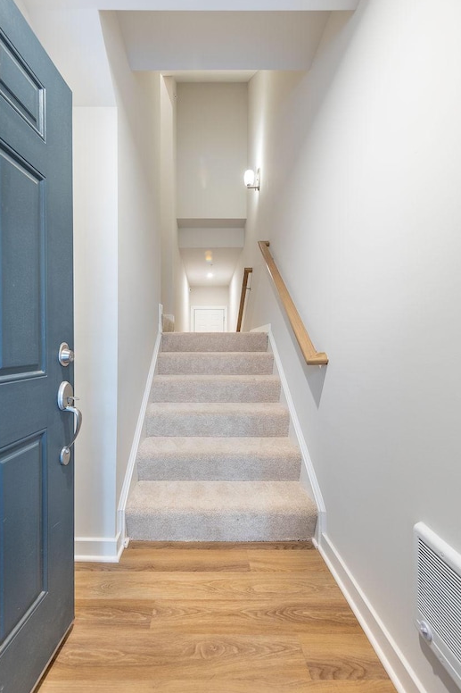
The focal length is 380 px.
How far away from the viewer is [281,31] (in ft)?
6.62

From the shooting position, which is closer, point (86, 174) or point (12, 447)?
point (12, 447)

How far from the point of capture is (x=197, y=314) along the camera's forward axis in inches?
349

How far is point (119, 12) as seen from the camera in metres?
1.86

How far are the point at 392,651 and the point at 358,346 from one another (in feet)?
3.25

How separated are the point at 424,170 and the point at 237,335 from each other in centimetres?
235

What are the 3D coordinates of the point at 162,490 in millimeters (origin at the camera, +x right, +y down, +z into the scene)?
(-366, 787, 2020)

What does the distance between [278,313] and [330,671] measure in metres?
2.24

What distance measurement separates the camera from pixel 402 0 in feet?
3.92

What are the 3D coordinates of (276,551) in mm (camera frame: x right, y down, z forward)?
(226, 993, 1764)

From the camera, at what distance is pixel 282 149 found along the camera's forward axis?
116 inches

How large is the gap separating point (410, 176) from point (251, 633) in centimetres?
154

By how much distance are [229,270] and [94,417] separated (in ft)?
17.2

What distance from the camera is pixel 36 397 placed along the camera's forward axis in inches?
42.7

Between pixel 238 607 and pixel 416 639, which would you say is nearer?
pixel 416 639

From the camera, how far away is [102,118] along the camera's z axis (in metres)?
1.81

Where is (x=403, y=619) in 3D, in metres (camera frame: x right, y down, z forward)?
(0.51, 0.80, 1.04)

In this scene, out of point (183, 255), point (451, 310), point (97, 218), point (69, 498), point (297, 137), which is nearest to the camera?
point (451, 310)

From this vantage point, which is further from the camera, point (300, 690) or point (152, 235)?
point (152, 235)

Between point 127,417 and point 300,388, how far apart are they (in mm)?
1005

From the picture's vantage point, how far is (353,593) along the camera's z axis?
1368 mm

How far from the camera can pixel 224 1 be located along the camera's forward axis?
4.99 feet

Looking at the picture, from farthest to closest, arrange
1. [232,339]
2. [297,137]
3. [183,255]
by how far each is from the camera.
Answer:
1. [183,255]
2. [232,339]
3. [297,137]
